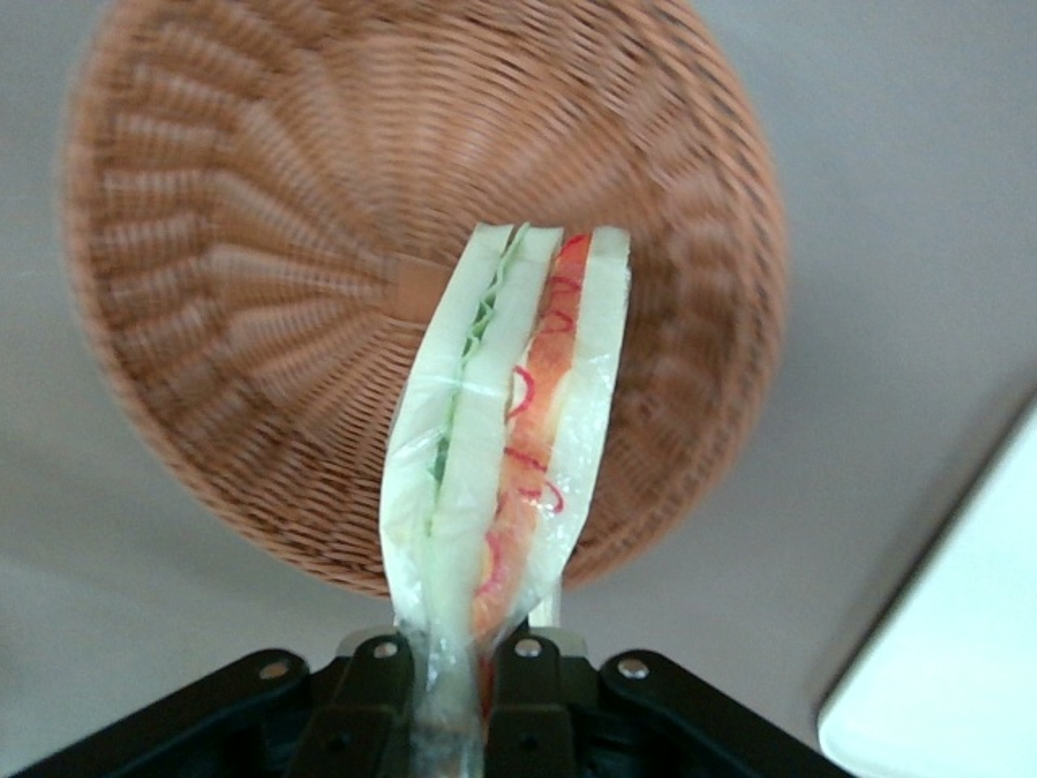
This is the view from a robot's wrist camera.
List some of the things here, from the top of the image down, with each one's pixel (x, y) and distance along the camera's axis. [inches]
- brown wicker basket: [268, 203]; 11.3 in
- white tablet: [947, 686]; 13.7 in

